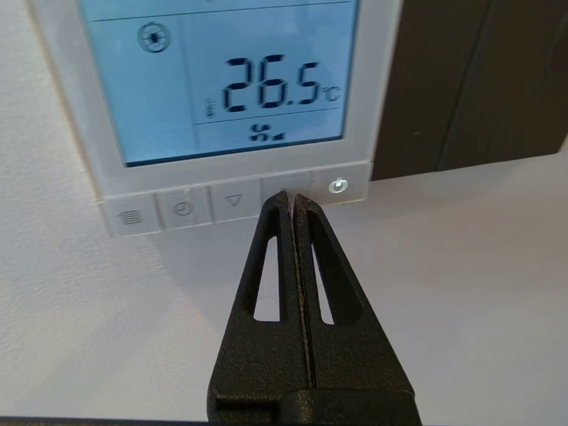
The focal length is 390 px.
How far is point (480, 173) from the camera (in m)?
0.153
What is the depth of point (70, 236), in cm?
13.9
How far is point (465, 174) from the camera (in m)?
0.152
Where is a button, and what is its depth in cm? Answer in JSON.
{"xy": [236, 203], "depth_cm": 12.5}
